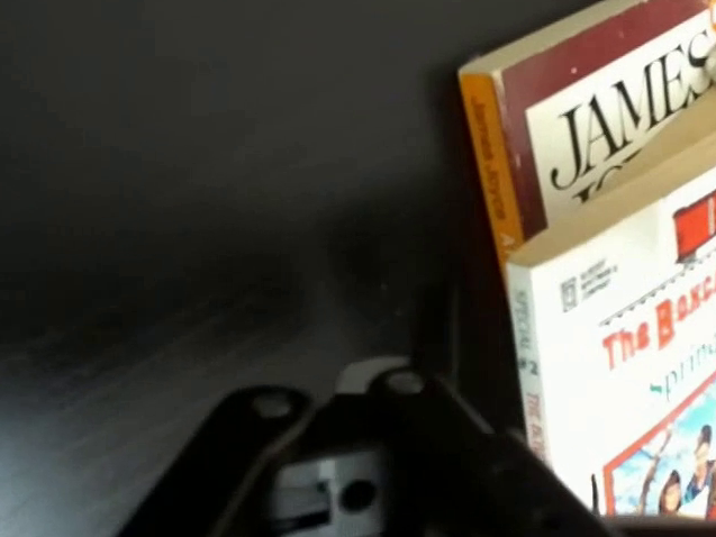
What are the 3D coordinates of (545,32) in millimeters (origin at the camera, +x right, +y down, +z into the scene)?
(47, -59, 201)

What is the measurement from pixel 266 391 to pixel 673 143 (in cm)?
15.1

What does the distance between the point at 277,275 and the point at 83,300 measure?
3.8cm

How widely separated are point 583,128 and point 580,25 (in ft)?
0.086

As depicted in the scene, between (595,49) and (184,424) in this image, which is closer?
(184,424)

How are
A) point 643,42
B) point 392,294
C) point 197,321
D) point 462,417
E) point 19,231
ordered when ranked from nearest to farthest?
point 462,417, point 19,231, point 197,321, point 392,294, point 643,42

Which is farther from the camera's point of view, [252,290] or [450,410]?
[252,290]

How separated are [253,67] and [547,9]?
0.296ft

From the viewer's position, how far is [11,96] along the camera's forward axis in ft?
0.438

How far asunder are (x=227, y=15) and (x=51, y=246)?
51 mm

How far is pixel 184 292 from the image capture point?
0.518 feet

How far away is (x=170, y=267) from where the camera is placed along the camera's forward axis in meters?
0.155

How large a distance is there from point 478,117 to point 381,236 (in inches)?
1.46

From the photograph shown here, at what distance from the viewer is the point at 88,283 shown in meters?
0.146

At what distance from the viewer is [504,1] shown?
0.650 ft

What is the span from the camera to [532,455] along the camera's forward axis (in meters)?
0.098

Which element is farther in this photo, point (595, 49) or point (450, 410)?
point (595, 49)

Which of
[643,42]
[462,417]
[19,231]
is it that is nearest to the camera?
[462,417]

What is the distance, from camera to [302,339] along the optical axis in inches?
6.95

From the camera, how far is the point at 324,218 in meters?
0.175

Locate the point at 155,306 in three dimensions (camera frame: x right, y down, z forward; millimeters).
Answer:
(-36, 7, 154)

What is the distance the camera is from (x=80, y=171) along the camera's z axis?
5.59 inches

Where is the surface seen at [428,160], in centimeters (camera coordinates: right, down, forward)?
(1.7, -2.5, 19.0)
